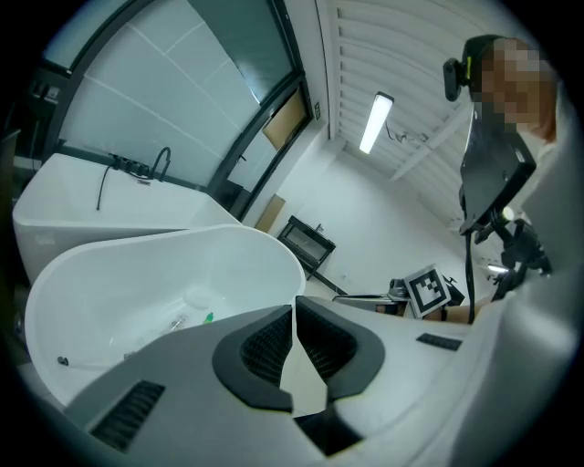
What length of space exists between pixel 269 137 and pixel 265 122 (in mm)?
245

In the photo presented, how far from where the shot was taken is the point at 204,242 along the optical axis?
735mm

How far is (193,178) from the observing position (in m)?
1.21

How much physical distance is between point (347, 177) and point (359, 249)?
1.52 m

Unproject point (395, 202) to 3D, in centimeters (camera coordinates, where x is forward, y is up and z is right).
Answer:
(243.7, 59.0, 213.4)

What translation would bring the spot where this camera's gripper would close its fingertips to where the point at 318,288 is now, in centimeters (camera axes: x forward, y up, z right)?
(227.6, -99.9, 47.4)

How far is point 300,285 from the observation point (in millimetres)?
771

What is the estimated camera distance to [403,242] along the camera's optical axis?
2402 millimetres

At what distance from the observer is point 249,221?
231.6 cm

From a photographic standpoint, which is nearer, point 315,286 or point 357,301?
point 357,301

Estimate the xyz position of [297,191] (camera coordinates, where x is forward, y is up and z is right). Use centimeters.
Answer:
(271.4, 79.6, 10.8)

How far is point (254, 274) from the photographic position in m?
0.96

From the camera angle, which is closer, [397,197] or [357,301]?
[357,301]

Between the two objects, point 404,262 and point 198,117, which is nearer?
point 198,117

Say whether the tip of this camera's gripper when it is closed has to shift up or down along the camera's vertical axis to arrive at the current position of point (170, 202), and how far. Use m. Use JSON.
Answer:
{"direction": "up", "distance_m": 0.307}

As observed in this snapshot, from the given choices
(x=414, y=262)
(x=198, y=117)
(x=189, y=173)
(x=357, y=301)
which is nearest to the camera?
(x=357, y=301)

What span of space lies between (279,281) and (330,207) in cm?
220.0

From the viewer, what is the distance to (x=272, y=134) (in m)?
1.69

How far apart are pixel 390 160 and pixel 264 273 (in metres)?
2.88

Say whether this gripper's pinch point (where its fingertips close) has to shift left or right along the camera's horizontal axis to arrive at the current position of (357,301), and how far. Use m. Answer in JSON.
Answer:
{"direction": "right", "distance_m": 0.106}

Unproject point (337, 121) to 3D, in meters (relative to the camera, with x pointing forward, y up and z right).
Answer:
(2.059, 2.007, 0.814)

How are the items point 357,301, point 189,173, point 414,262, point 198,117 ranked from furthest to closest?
point 414,262 > point 189,173 > point 198,117 > point 357,301

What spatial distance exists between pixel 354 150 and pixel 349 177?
0.66 meters

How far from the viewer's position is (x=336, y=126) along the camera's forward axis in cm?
218.1

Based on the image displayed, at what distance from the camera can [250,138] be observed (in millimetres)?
1426

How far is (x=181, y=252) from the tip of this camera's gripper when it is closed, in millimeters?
753

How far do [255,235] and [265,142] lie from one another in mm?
1464
